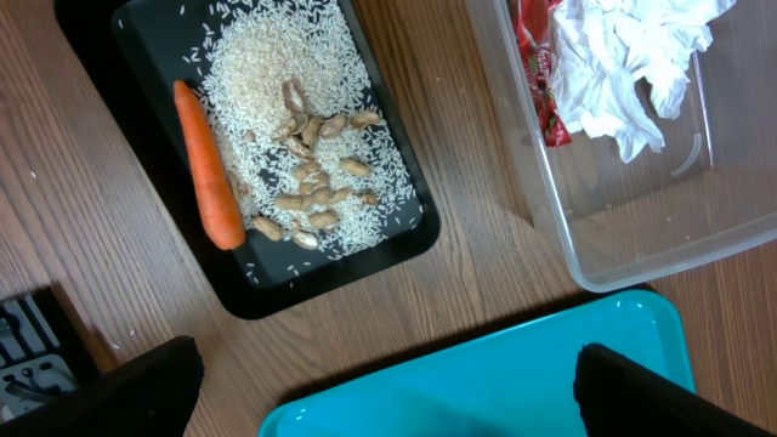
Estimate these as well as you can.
| tool tip to the rice seen at <284, 41> along axis (centimeters) | 25.5 |
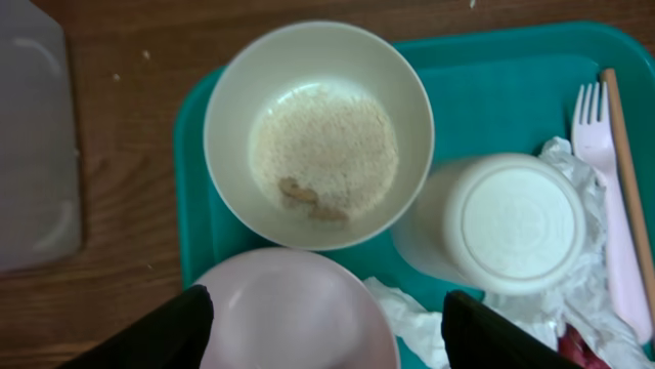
| tool tip to the teal tray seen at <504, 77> along axis (centimeters) | 15.4 |
